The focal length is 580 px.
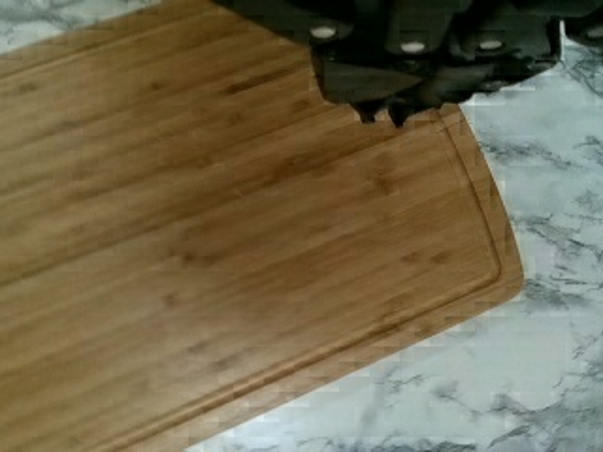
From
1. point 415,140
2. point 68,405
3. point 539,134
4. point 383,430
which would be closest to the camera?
point 68,405

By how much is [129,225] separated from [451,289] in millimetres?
219

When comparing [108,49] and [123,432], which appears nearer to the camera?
[123,432]

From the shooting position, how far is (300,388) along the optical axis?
0.37 metres

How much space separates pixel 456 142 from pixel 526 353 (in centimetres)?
15.4

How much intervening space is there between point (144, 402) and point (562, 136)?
35.9 centimetres

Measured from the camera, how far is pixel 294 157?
15.89 inches

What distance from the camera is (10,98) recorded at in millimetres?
392

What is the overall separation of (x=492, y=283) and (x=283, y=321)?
14.6cm

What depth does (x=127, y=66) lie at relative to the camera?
1.334 ft

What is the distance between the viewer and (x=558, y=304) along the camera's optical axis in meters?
0.42

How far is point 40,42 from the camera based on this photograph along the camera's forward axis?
0.41m

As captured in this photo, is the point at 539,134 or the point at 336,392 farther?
the point at 539,134

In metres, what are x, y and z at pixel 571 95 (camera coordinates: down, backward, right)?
(-0.103, -0.465, 0.212)

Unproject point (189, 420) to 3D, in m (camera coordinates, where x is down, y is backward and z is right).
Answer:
(0.120, -0.357, -0.069)

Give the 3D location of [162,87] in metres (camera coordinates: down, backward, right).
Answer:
(-0.097, -0.405, -0.097)

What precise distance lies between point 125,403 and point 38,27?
27.4 cm

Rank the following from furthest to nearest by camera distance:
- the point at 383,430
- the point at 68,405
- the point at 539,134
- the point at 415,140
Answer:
the point at 539,134 → the point at 415,140 → the point at 383,430 → the point at 68,405

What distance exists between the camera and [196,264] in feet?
1.24

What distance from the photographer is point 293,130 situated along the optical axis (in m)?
0.41

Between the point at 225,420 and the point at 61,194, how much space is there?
0.593ft

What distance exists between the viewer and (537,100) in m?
0.46
